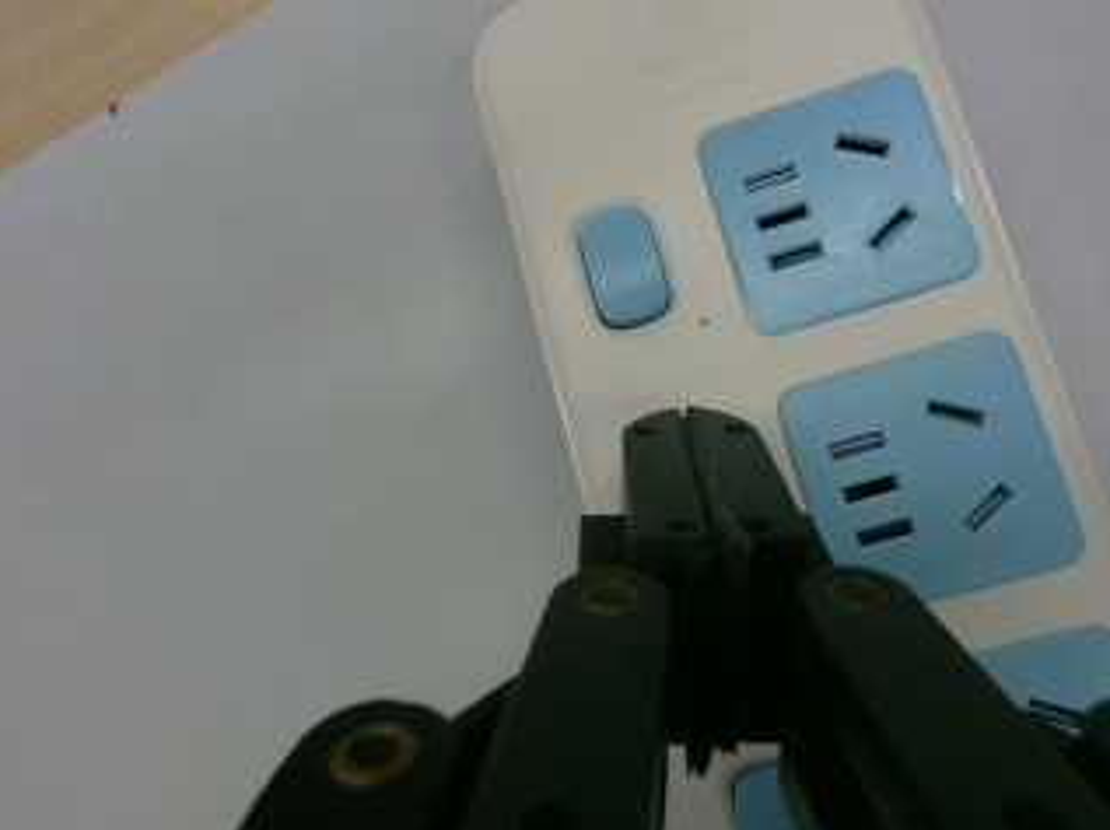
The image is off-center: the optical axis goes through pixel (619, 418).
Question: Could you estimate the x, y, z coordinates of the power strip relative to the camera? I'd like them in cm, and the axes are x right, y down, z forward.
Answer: (2.2, -2.3, 11.3)

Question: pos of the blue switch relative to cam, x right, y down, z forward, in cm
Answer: (-0.1, -2.7, 11.6)

